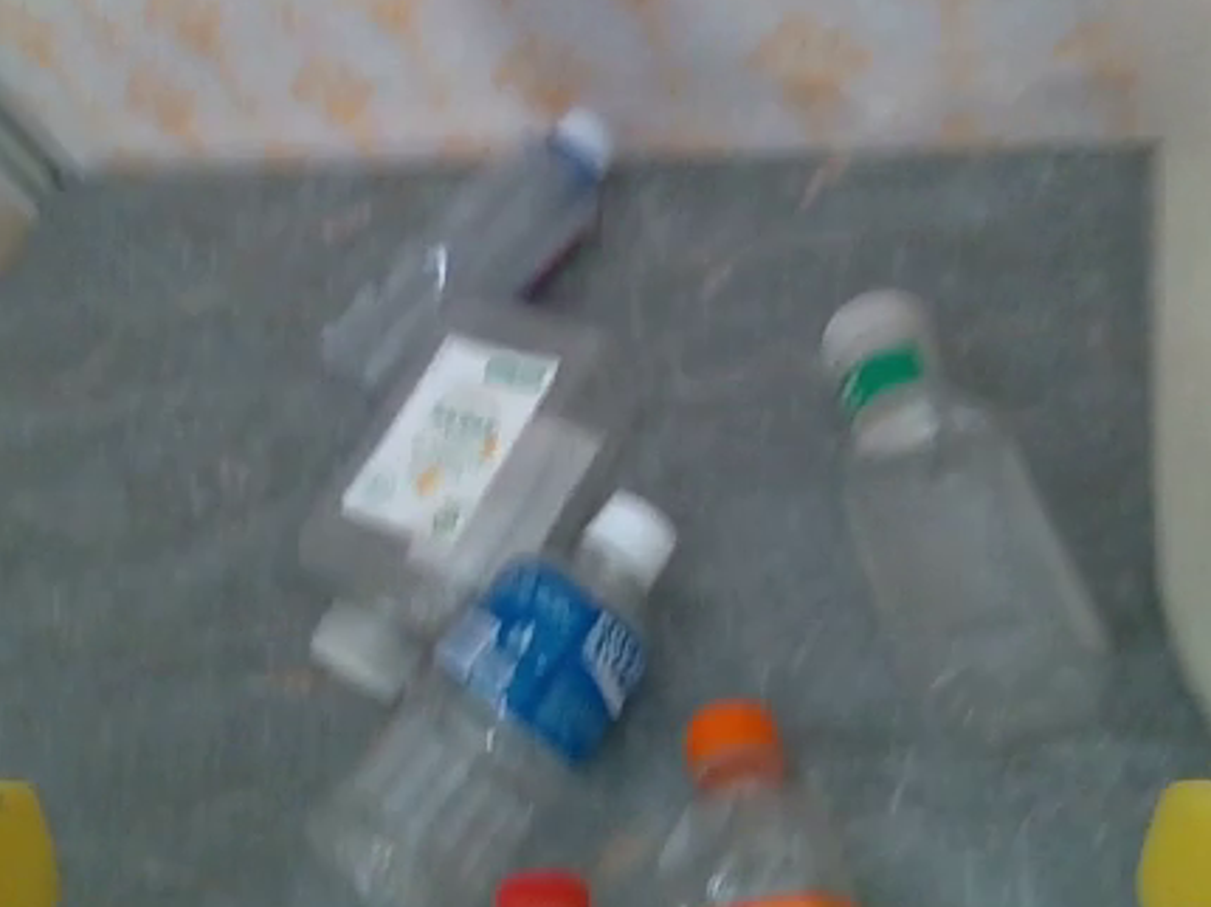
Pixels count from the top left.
If you average the pixel positions of the green-capped bottle at column 947, row 516 and the blue-labelled bottle at column 528, row 666, is the result to the left or right of the green-capped bottle at column 947, row 516? Answer: left
Would the blue-labelled bottle at column 528, row 666 have to shift left in the image to move horizontally toward the green-capped bottle at column 947, row 516? Answer: no
Turn the image upside down: which of the green-capped bottle at column 947, row 516 or the blue-labelled bottle at column 528, row 666 would now appear lower? Answer: the green-capped bottle
